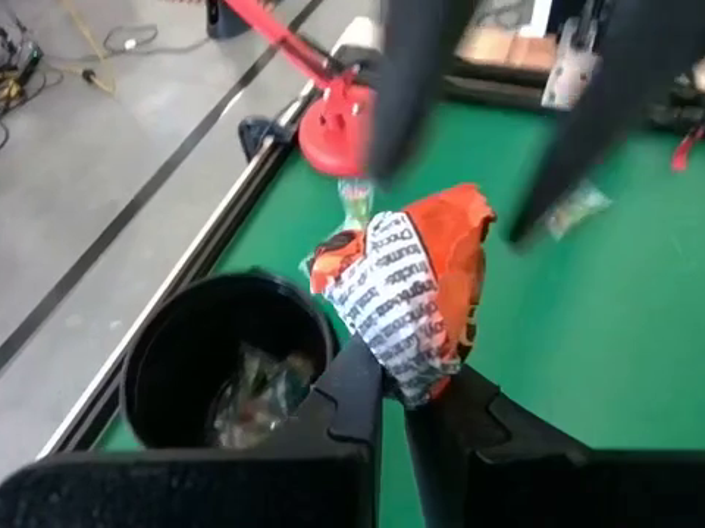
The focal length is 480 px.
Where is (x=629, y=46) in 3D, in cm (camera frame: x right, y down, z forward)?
(3.7, -2.9, 6.4)

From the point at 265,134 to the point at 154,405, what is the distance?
368 mm

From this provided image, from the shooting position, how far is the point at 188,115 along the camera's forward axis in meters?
2.13

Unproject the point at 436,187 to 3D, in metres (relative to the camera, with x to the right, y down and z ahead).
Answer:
(0.095, -0.087, 0.539)

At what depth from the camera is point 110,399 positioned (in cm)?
42.5

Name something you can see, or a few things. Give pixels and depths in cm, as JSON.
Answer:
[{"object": "black bowl", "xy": [231, 370], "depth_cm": 42.7}, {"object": "orange-and-white wrapped candy", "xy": [411, 294], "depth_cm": 7.7}]

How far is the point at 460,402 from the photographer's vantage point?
7.1cm

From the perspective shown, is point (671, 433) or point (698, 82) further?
point (698, 82)

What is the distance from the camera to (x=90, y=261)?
1.69 meters

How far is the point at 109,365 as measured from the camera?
44.3 centimetres

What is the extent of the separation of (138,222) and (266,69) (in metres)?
1.02

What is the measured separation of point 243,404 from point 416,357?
34.9 cm

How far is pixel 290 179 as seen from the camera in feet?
1.89

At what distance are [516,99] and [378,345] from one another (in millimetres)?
592

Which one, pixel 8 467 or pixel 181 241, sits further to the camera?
pixel 181 241

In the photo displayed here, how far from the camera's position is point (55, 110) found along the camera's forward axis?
2.29 m

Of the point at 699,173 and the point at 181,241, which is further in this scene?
the point at 181,241

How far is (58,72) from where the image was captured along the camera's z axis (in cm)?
249.3
